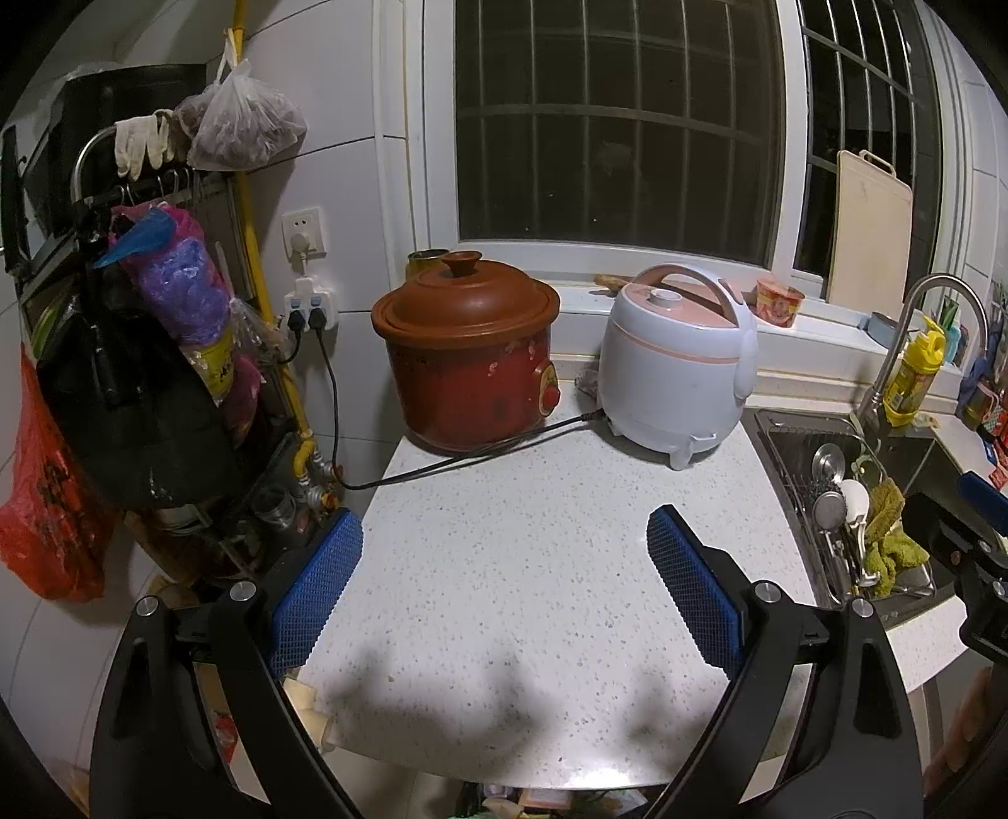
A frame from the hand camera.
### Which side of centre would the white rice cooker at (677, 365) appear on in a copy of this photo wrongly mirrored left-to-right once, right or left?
Left.

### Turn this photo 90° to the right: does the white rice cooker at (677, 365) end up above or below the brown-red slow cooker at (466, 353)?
Below.

